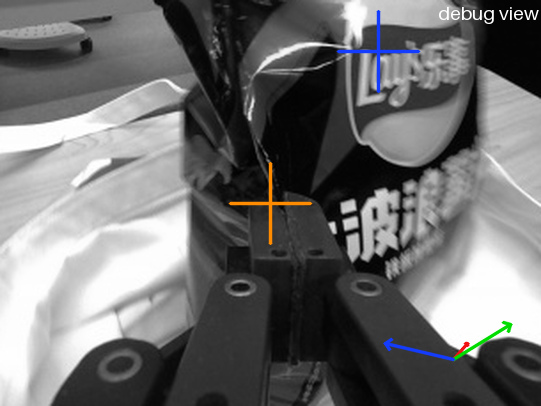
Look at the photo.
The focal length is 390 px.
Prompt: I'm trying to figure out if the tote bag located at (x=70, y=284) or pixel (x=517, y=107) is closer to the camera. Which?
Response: The tote bag located at (x=70, y=284) is closer.

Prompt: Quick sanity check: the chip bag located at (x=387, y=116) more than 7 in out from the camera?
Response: no

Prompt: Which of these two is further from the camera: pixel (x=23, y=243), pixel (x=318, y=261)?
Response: It's pixel (x=23, y=243).

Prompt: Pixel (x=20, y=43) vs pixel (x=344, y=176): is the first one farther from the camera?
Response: yes

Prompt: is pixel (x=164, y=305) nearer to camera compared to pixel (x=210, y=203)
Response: no

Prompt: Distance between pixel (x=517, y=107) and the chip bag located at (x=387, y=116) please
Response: I get 17.2 in.

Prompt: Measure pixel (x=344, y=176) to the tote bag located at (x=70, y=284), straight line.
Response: Roughly 6.2 in in a straight line.

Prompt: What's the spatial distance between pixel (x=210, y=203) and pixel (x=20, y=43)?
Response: About 67.7 in apart.

